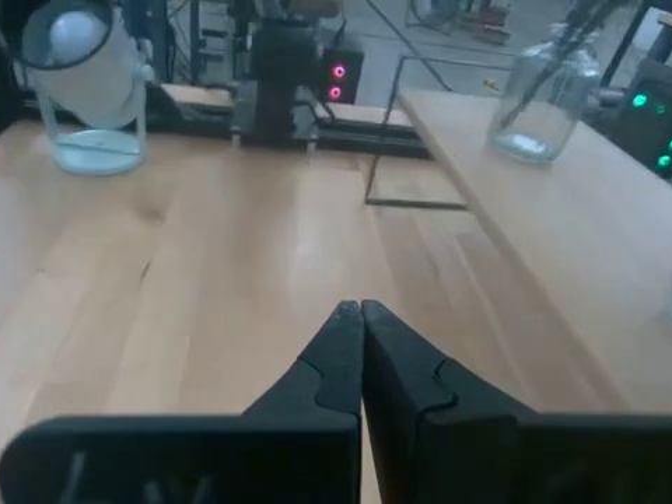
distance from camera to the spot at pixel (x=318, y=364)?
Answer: The depth is 2.8 inches.
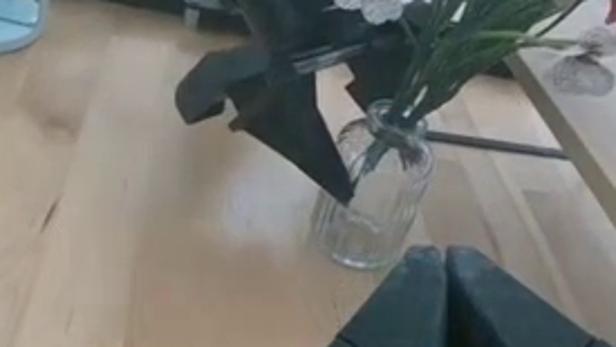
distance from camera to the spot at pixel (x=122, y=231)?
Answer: The depth is 16.7 inches.
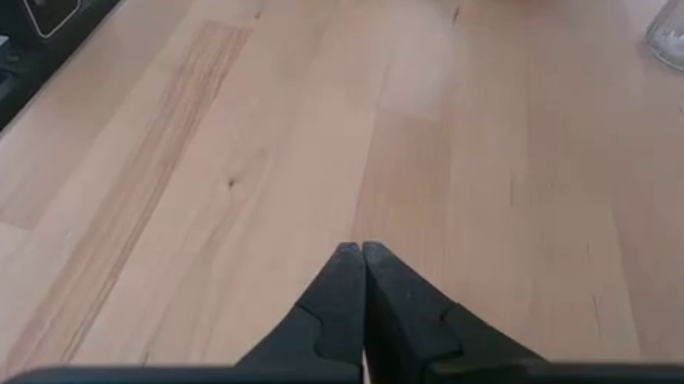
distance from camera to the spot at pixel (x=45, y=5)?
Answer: The depth is 10.0 inches.
